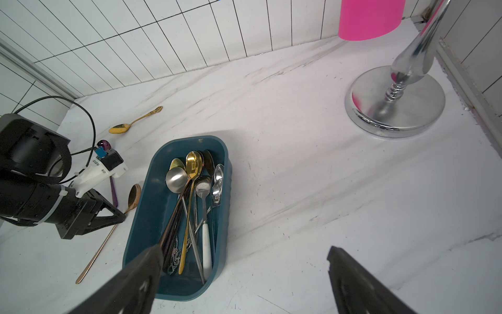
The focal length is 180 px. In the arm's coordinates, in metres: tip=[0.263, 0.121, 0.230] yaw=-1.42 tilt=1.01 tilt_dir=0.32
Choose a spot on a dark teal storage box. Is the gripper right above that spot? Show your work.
Dark teal storage box: pixel (182, 287)
Where the gripper would land: (279, 263)
Offset right in the picture ≈ -0.151 m
Offset up in the picture ≈ -0.031 m
Picture right, in the arm's axes = (cos(yaw), sin(yaw)) = (cos(-1.42), sin(-1.42)) = (0.150, -0.989)
Picture up, in the arm's axes = (-sin(yaw), cos(yaw)) = (0.989, 0.150)
Move = offset right * picture right + offset up * picture up = -0.151 * (0.150, -0.989) + (-0.031) * (0.989, 0.150) = (-0.053, 0.145) m
Goal = tip + move = (0.263, 0.121) + (-0.053, 0.145) = (0.210, 0.266) m
Length of the move = sqrt((-0.053)^2 + 0.145^2) = 0.154 m
Lined up (within 0.02 m)? 0.154 >= 0.02, so no
